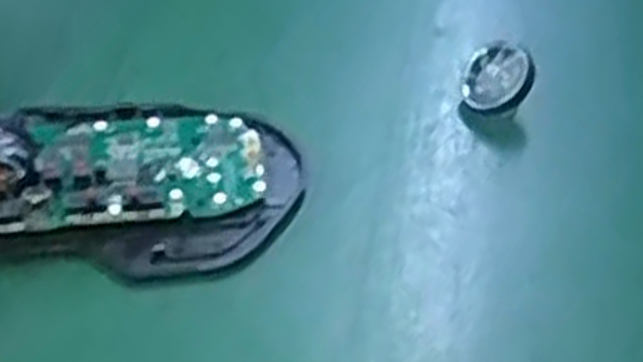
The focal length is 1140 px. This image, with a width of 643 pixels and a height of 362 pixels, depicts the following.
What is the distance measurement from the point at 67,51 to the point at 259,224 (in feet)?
0.49

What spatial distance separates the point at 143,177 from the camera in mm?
365

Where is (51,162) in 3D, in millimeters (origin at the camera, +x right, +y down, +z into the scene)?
(-86, -6, 364)

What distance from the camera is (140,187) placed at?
35.9 cm

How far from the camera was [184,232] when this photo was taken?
35.3 centimetres

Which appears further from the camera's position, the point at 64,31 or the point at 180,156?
the point at 64,31

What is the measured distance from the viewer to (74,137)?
0.38 meters

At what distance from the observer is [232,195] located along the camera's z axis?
362mm

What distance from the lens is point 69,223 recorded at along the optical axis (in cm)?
34.9

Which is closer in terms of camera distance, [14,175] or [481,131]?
[14,175]

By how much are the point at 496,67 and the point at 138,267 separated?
145 millimetres

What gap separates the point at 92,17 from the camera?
18.88 inches

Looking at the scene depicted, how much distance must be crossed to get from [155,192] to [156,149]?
0.02 metres

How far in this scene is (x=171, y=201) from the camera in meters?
0.36

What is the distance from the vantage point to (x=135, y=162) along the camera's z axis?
37.0 centimetres

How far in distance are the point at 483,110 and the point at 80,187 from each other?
141 millimetres

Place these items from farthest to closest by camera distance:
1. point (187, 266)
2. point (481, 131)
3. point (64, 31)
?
point (64, 31) → point (481, 131) → point (187, 266)

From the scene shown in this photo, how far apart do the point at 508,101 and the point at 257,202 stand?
0.321 feet

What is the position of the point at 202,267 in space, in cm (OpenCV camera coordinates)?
(-3.6, 2.6, 34.7)

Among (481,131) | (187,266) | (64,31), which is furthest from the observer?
(64,31)

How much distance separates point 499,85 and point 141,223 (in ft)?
0.44

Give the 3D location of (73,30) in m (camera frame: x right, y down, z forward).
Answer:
(-0.102, -0.062, 0.473)
